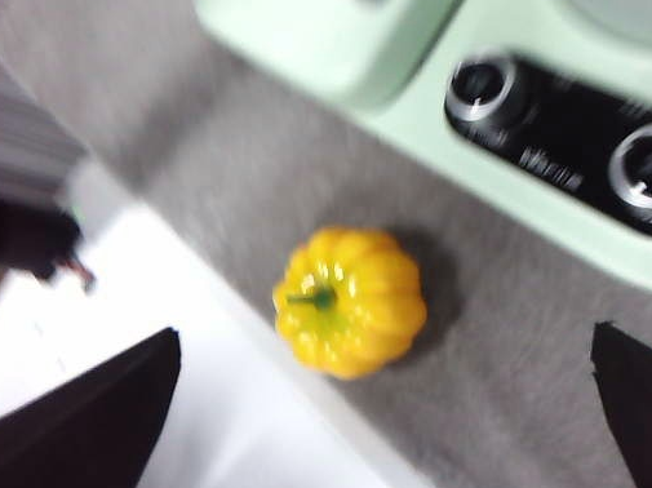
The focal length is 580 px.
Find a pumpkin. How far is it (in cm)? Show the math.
Location: (347, 301)
Edges: (292, 350), (407, 254)
Apparent span = sqrt((407 - 292)^2 + (350 - 254)^2) = 150 px
Physical span: about 8.0 cm
Depth = focal length * physical span / apparent span = 580 * 8.0 / 150 = 30.9 cm
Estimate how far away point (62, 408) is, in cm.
8.8
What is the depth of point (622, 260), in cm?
23.1
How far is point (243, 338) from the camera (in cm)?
38.9
